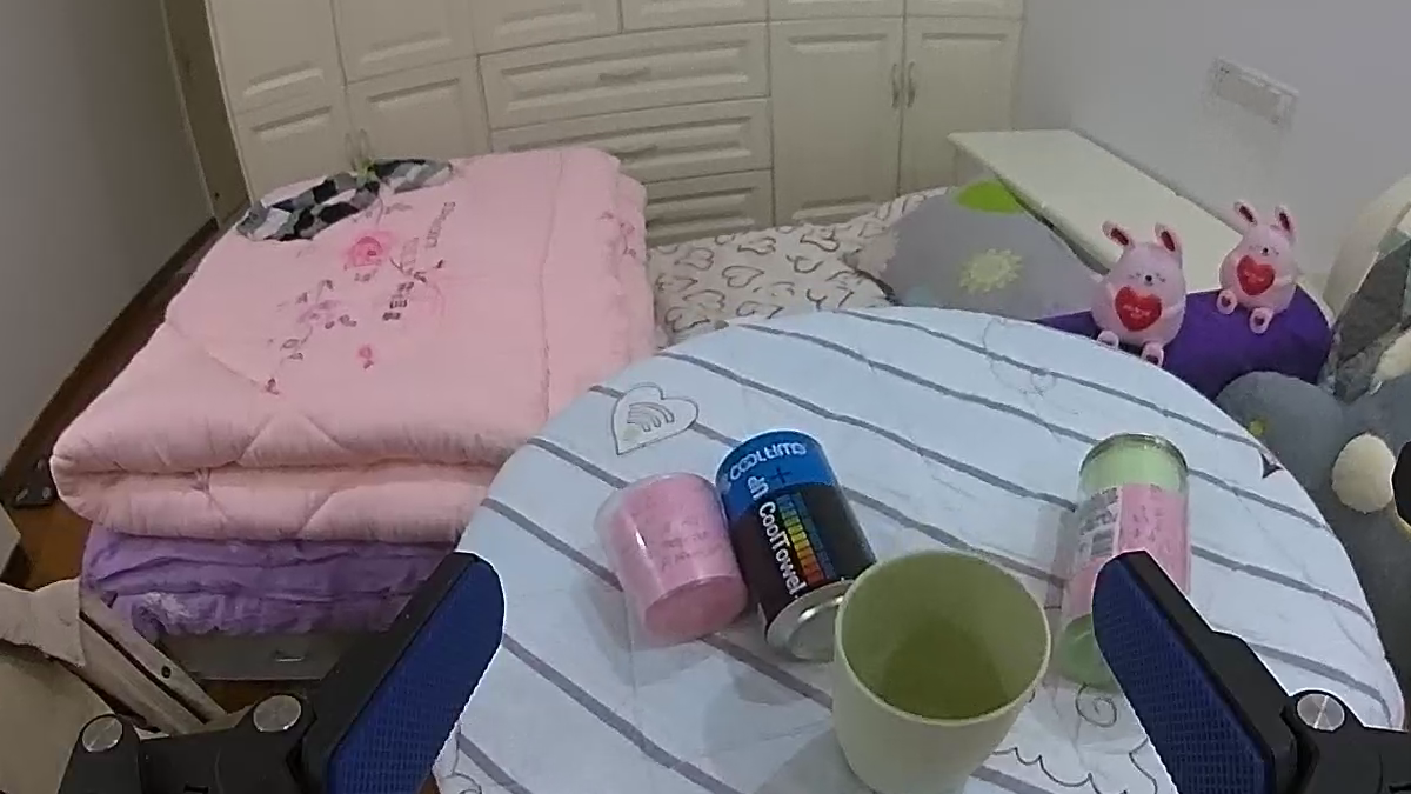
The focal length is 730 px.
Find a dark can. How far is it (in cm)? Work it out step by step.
Location: (791, 540)
Edges: (736, 557), (853, 508)
Apparent size = sqrt((853 - 736)^2 + (557 - 508)^2) = 127 px
Real size: about 6.5 cm
Depth = focal length * real size / apparent size = 730 * 6.5 / 127 = 37.4 cm
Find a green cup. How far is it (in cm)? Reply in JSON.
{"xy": [938, 687], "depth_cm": 30.9}
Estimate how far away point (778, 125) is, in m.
2.046
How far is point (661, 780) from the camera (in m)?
0.288
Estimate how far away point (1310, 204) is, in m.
1.119
